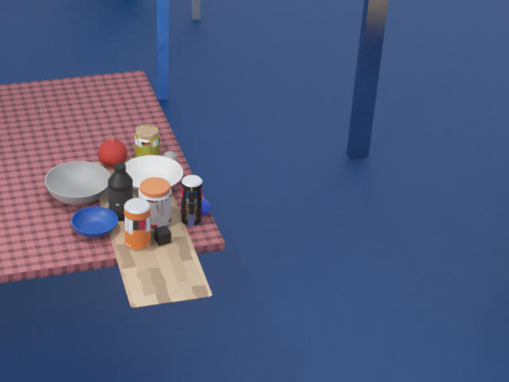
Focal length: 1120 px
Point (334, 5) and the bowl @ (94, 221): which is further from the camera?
Point (334, 5).
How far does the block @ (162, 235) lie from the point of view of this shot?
9 feet.
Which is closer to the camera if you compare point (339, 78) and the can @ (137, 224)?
The can @ (137, 224).
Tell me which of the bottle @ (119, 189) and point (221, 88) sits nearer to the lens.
The bottle @ (119, 189).
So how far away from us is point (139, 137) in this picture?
10 feet.
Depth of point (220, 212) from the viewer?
13 feet.
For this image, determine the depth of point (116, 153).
10 feet.
